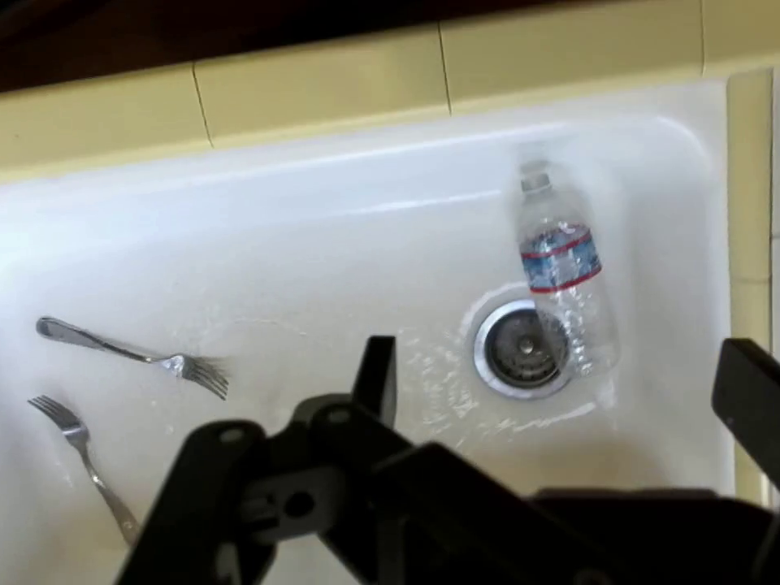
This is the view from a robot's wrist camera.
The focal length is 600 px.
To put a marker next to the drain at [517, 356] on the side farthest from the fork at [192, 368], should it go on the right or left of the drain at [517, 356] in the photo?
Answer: right
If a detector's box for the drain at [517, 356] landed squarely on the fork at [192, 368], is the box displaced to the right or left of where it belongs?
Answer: left
